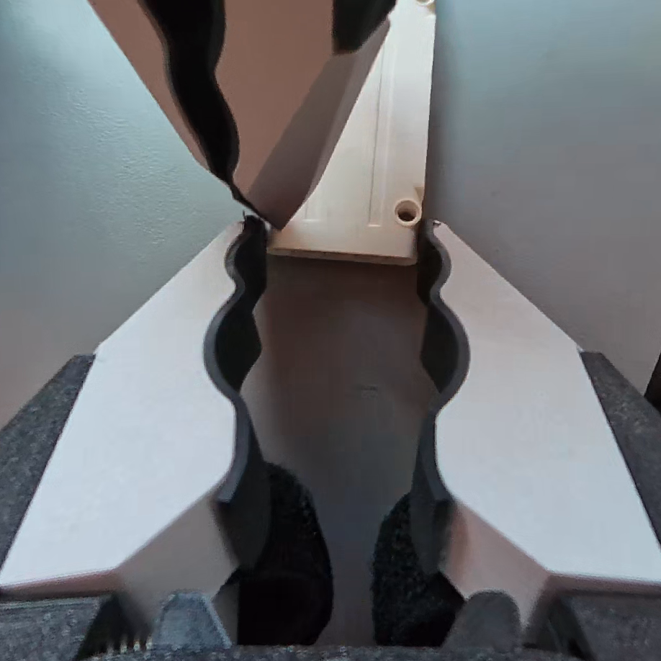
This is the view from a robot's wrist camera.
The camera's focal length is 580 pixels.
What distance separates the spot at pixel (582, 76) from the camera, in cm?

15.8cm

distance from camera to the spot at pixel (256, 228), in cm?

13.1cm

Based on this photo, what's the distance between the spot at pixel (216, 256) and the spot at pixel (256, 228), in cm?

1.6cm

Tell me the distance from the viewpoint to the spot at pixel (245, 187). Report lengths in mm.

118mm

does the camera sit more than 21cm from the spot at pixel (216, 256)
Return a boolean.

False

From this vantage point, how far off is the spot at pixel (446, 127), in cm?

15.7cm

